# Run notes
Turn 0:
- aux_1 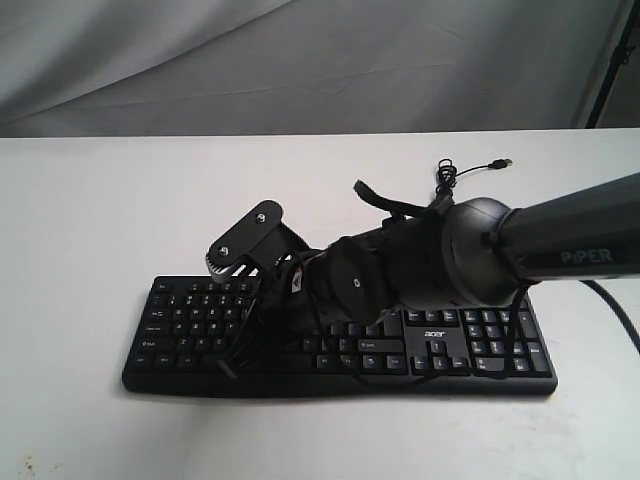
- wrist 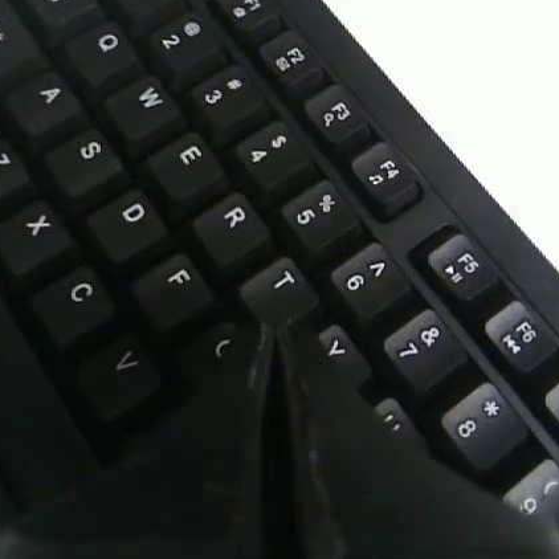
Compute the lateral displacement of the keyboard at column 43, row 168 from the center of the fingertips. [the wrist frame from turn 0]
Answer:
About 5.3 cm to the left.
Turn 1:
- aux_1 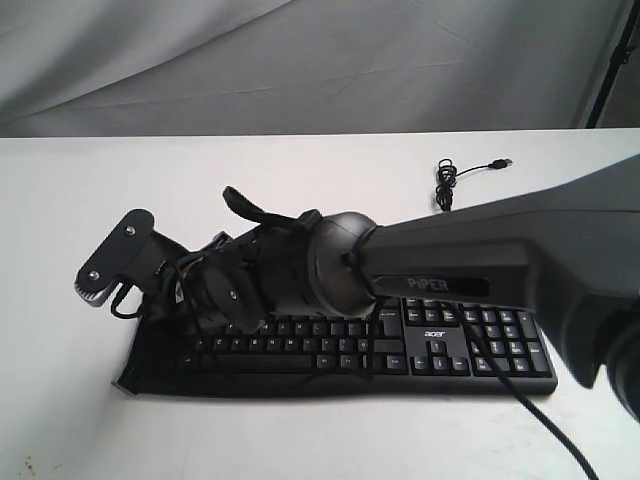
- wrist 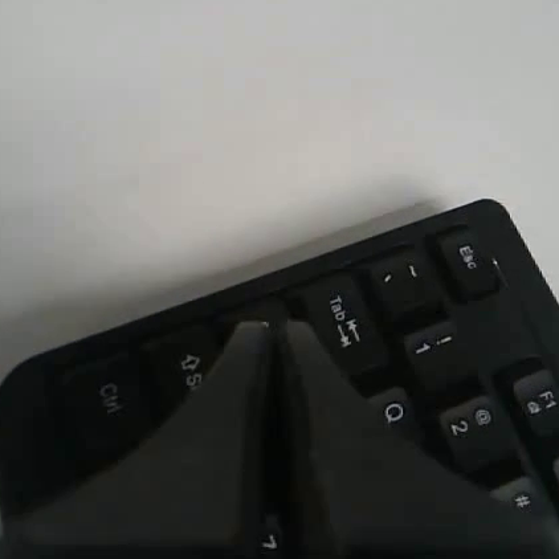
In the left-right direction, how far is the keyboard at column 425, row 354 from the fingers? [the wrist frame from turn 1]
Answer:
For the keyboard at column 425, row 354: 3.8 cm to the right.
